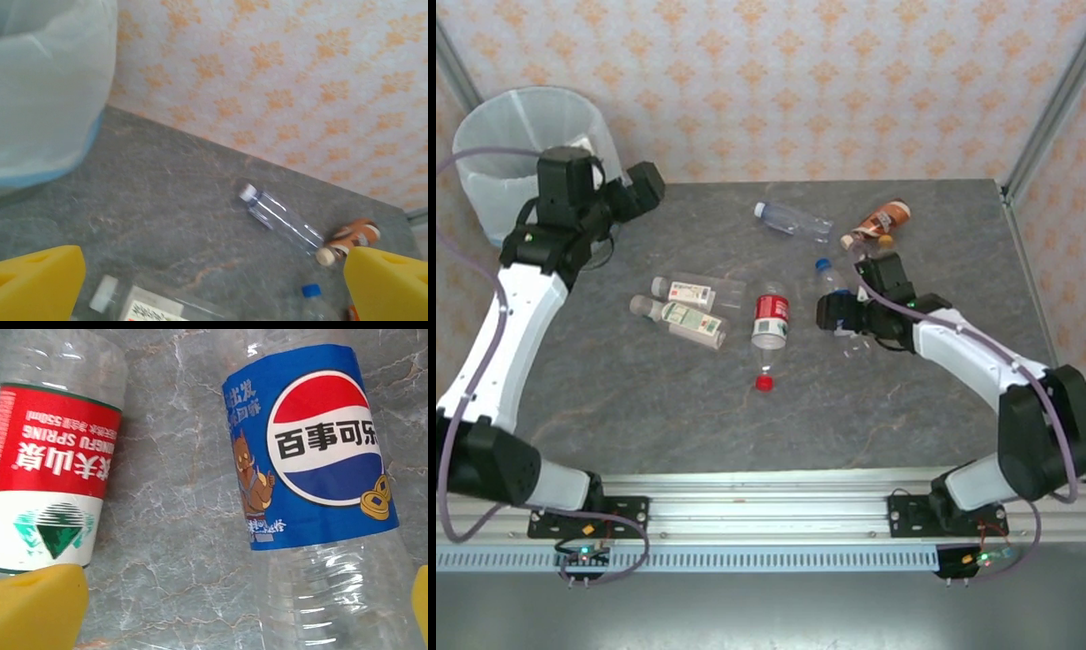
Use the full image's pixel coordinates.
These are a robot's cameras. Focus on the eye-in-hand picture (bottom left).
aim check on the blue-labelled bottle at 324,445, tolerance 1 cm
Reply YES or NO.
NO

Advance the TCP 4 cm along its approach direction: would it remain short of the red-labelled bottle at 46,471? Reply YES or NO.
YES

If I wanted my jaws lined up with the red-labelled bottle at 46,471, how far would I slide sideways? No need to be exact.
10 cm left

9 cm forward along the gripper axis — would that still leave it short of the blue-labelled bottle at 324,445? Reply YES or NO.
NO

